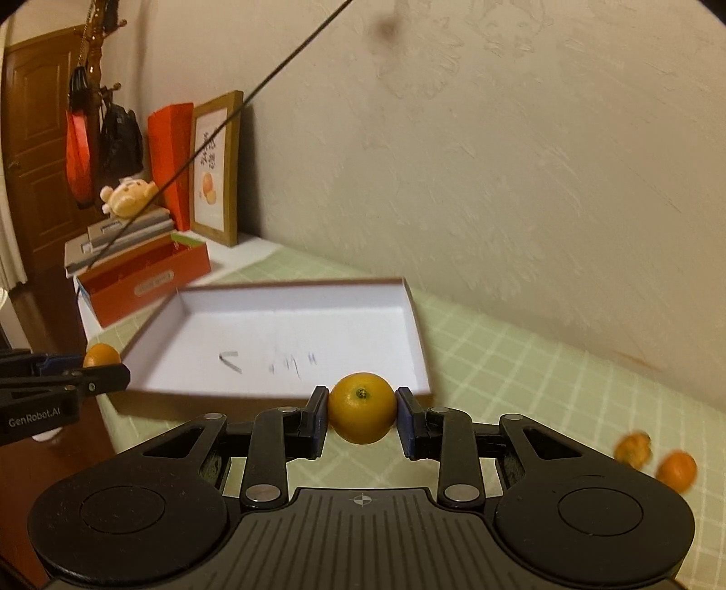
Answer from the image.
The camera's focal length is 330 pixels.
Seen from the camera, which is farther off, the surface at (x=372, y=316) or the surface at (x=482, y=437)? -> The surface at (x=372, y=316)
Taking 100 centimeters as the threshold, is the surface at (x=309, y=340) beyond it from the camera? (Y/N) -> N
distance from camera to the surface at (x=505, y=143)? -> 34.9 centimeters
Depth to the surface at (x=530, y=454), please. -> 6.8 centimeters
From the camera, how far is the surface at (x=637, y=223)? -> 27.7 centimeters
